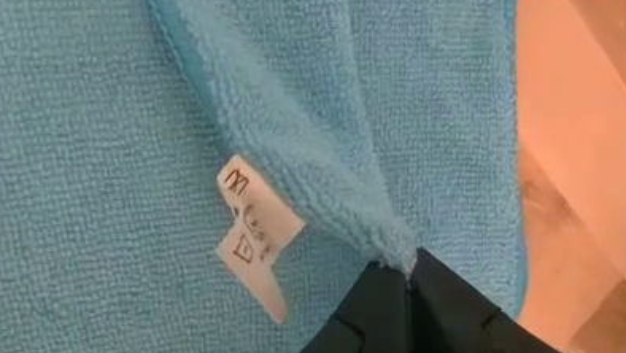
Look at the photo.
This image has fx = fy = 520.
In the depth comparison of the point at (566,204) and the point at (2,190), the closer one is the point at (2,190).
In the depth comparison of the point at (620,212) and the point at (429,302), the closer one is the point at (429,302).
The camera is separated from the point at (337,61) by 135 millimeters.
As the crow flies, the point at (506,75) to the point at (266,342) is 104 millimeters.
